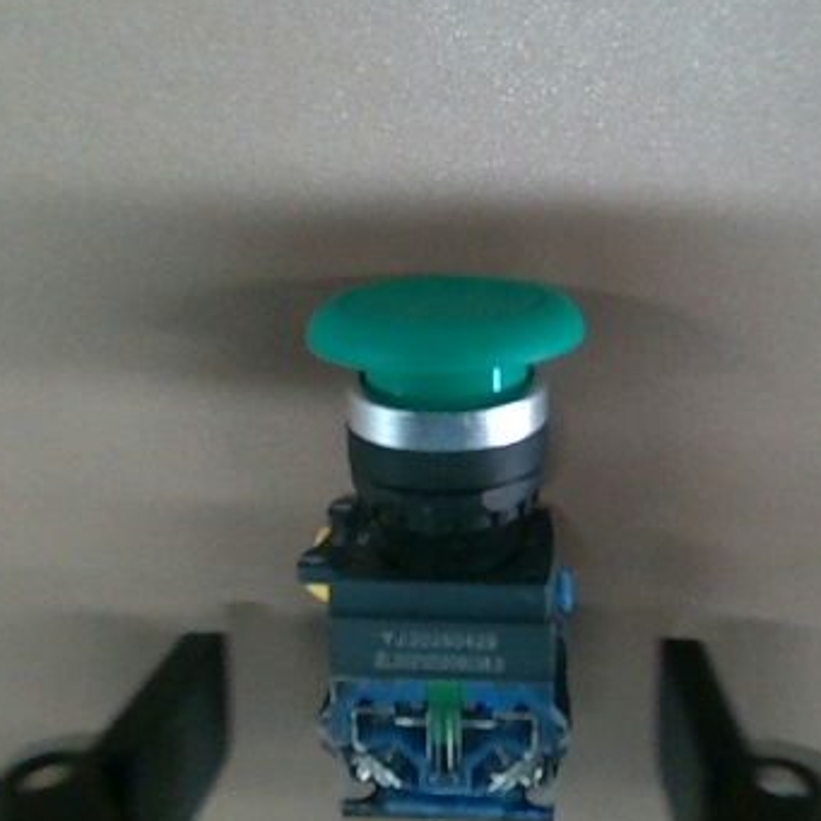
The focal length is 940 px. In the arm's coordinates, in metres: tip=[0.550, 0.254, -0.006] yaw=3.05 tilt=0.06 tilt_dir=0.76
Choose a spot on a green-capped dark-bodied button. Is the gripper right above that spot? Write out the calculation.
Green-capped dark-bodied button: at (439, 554)
Going straight down, the gripper lands at: (450, 677)
Offset right in the image ≈ 0.002 m
Offset up in the image ≈ 0.033 m
Image right, in the arm's axes = (cos(yaw), sin(yaw)) = (cos(3.05), sin(3.05)) = (-0.996, 0.091)
Image up, in the arm's axes = (-sin(yaw), cos(yaw)) = (-0.091, -0.996)
Move = offset right × image right + offset up × image up = 0.002 × (-0.996, 0.091) + 0.033 × (-0.091, -0.996) = (-0.005, -0.033) m
Goal = tip + move = (0.550, 0.254) + (-0.005, -0.033) = (0.545, 0.221) m
Distance to move = √((-0.005)² + (-0.033)²) = 0.033 m
Lined up (within 0.02 m)? 0.033 ≥ 0.02, so no
